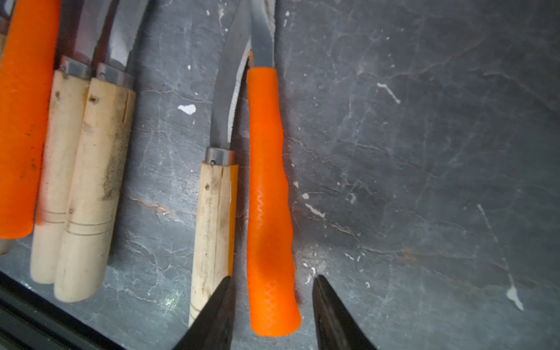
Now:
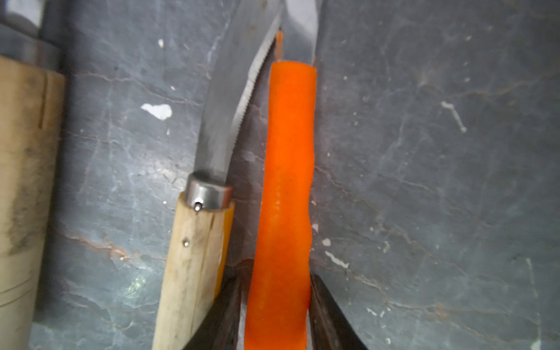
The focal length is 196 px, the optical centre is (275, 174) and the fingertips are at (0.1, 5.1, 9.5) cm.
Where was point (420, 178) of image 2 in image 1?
[370, 141]
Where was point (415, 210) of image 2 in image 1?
[371, 167]
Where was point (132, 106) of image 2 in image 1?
[172, 107]
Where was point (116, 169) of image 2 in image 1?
[162, 149]
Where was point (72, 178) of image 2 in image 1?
[135, 157]
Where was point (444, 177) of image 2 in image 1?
[390, 138]
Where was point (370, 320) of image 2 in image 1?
[349, 264]
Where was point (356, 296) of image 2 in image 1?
[334, 242]
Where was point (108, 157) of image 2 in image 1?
[158, 141]
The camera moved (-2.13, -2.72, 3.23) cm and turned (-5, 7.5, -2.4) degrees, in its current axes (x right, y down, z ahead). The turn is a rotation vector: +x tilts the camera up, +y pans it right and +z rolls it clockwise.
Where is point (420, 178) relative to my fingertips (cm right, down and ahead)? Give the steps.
Match in image 1: (370, 141)
Lens distortion: small
Corrected for the turn = (370, 141) rotated by (5, -7.5, 2.4) degrees = (343, 129)
Disparity in x = 343 - 420 = -77 px
Pixels from centre = 343 - 275 = 68 px
Depth = (focal length * move right - pixels from centre * move ahead) / disparity = (196 * (-2.13) - 68 * 3.23) / (-77) = (-417.48 - 219.64) / (-77) = -637.12 / (-77) = 8.3 cm
Right of the camera = (x - centre x) * depth / focal length = (420 - 275) * 8.3 / 196 = 6.1 cm
Down from the camera = (y - centre y) * depth / focal length = (178 - 174) * 8.3 / 196 = 0.2 cm
From the fingertips = (right, down, depth) - fingertips = (6.1, 0.2, 8.3) - (0.1, 5.1, 9.5) = (6.0, -4.9, -1.2) cm
Between the fingers? no
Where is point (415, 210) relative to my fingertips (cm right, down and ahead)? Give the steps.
Match in image 1: (371, 167)
Lens distortion: small
Corrected for the turn = (371, 167) rotated by (5, -7.5, 2.4) degrees = (342, 154)
Disparity in x = 342 - 415 = -73 px
Pixels from centre = 342 - 275 = 67 px
Depth = (focal length * move right - pixels from centre * move ahead) / disparity = (196 * (-2.13) - 67 * 3.23) / (-73) = (-417.48 - 216.41) / (-73) = -633.89 / (-73) = 8.7 cm
Right of the camera = (x - centre x) * depth / focal length = (415 - 275) * 8.7 / 196 = 6.2 cm
Down from the camera = (y - centre y) * depth / focal length = (210 - 174) * 8.7 / 196 = 1.6 cm
From the fingertips = (right, down, depth) - fingertips = (6.2, 1.6, 8.7) - (0.1, 5.1, 9.5) = (6.1, -3.5, -0.8) cm
Between the fingers? no
